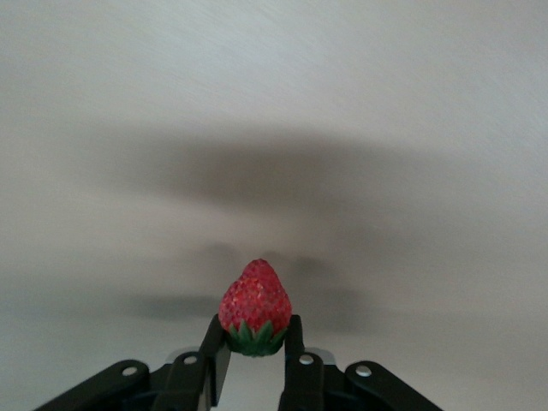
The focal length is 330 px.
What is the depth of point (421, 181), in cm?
16.3
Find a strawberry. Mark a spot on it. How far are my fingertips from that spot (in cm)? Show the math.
Where the fingertips would meet: pixel (255, 334), depth: about 16.4 cm
Strawberry: pixel (255, 306), depth: about 13.5 cm
Forward = object depth - fingertip depth = 13.5 - 16.4 = -2.9 cm
Right of the fingertips: about 0.2 cm
Down from the fingertips: about -2.3 cm
Straight-line distance = sqrt(forward^2 + right^2 + down^2) = sqrt((-2.9)^2 + 0.2^2 + (-2.3)^2) = 3.7 cm
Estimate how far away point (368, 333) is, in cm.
19.1
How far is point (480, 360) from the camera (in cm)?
19.9
